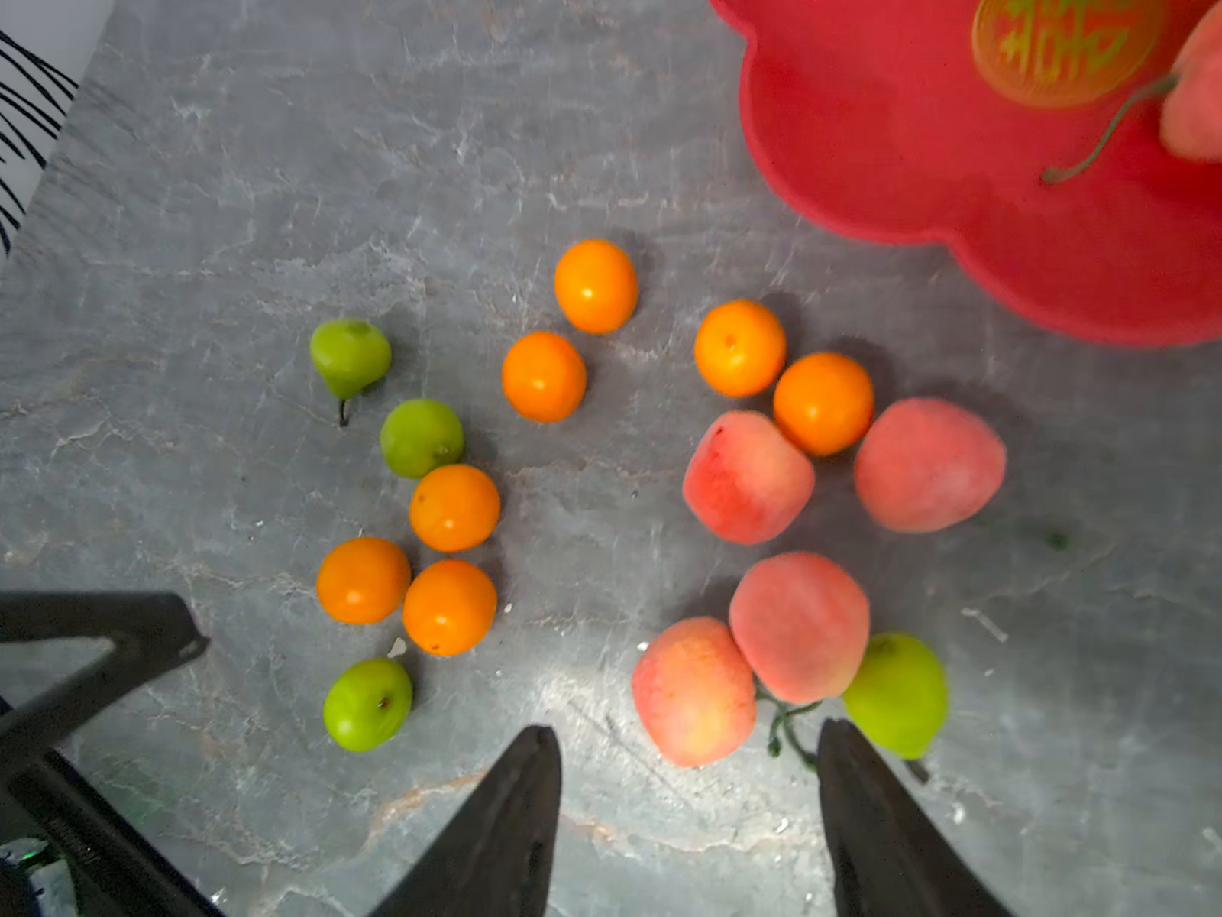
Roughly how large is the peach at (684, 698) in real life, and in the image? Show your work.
Actual span ≈ 3.7 cm
Edges: (642, 723), (747, 663)
Apparent span = √((747 − 642)² + (723 − 663)²) = 121 px
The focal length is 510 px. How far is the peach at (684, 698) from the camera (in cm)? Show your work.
Depth = focal length × actual span / apparent span = 510 × 3.7 / 121 = 15.6 cm
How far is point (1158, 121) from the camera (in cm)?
17.3
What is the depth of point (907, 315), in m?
0.19
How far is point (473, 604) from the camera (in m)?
0.19
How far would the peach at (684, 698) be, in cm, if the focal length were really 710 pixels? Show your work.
Depth = focal length × actual span / apparent span = 710 × 3.7 / 121 = 21.7 cm
